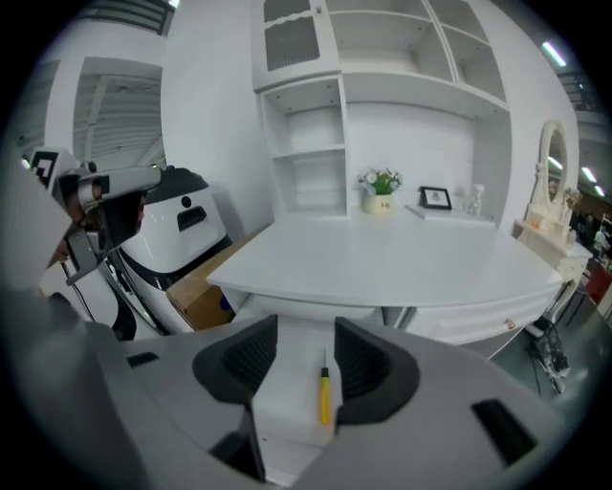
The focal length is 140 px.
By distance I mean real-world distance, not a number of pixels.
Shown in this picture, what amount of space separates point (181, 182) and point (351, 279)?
2.485 ft

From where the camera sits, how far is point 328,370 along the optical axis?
0.803ft

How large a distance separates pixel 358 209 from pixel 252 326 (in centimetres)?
64.6

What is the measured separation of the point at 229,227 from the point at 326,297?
101.1 centimetres

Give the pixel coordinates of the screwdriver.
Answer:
[325, 397]

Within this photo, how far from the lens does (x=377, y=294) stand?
0.200 metres

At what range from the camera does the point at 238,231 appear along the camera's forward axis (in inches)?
38.65

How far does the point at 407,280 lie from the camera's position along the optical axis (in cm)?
21.6

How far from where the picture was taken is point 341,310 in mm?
325

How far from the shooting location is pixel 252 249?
376 mm

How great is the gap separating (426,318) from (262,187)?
0.877 metres

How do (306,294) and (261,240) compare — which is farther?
(261,240)

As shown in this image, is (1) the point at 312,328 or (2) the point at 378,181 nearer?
(1) the point at 312,328

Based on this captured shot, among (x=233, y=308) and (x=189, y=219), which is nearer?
(x=233, y=308)

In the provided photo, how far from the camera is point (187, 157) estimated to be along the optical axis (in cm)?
78.1

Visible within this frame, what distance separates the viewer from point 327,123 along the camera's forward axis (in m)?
0.545

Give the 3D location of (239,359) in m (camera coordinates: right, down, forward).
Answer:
(-0.038, 0.063, 0.064)

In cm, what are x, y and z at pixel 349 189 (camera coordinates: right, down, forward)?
(14.2, -18.6, 45.7)
